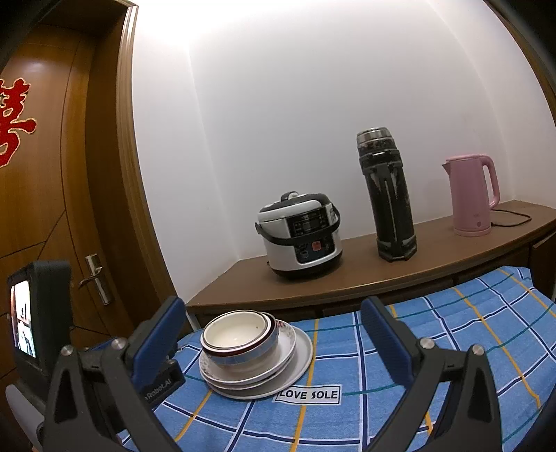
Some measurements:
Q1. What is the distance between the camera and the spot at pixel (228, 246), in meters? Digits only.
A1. 0.874

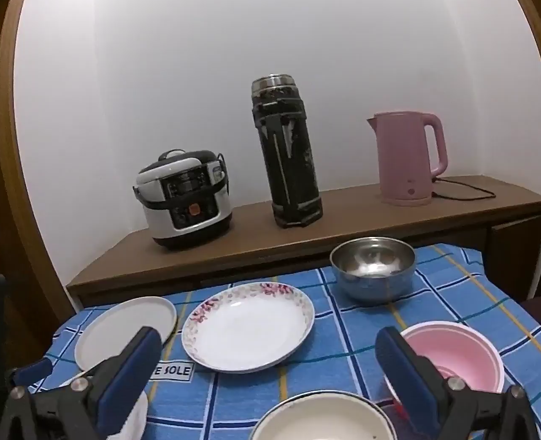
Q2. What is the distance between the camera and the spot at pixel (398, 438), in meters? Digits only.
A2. 0.136

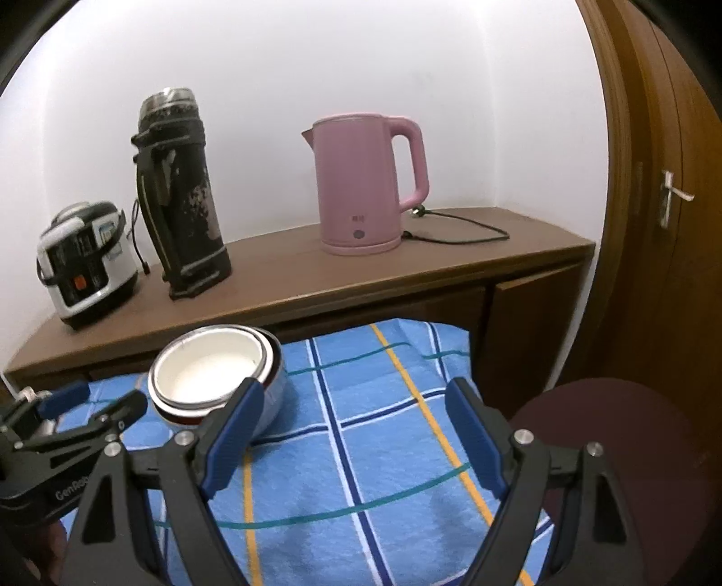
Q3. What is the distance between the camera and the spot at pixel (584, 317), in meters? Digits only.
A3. 0.512

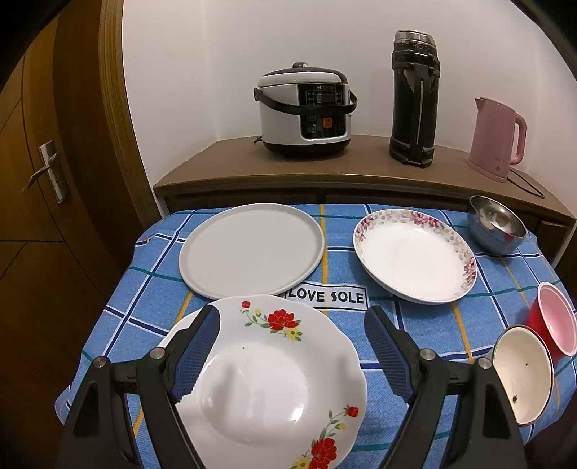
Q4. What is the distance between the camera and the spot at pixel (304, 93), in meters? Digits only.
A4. 0.344

